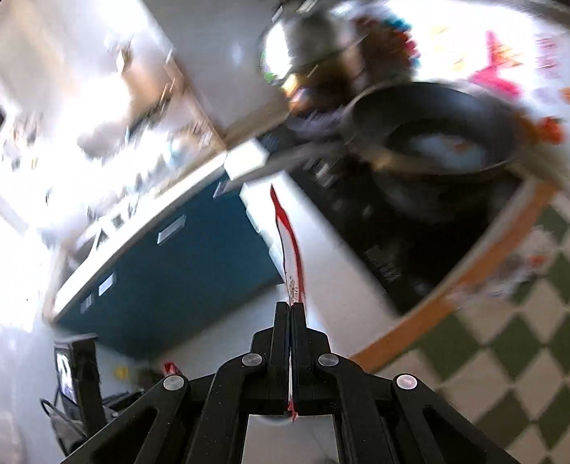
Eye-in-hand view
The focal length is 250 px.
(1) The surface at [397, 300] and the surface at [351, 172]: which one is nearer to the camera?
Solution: That would be the surface at [397, 300].
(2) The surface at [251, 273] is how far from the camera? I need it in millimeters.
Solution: Approximately 1168 mm.
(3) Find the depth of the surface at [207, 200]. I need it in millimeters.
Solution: Roughly 846 mm.
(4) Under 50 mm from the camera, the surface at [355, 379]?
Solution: no
